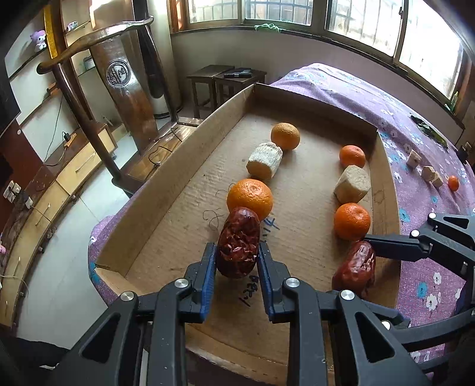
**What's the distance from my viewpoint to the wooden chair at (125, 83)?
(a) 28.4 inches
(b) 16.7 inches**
b

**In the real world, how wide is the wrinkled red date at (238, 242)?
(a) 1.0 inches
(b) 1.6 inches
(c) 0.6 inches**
a

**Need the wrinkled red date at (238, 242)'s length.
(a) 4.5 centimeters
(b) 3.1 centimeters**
a

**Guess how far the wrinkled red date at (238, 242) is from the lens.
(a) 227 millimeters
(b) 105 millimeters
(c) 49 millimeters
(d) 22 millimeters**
b

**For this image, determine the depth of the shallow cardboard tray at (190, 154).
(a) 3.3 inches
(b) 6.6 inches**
b

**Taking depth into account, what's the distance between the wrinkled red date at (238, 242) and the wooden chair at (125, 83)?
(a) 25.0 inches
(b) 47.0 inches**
a

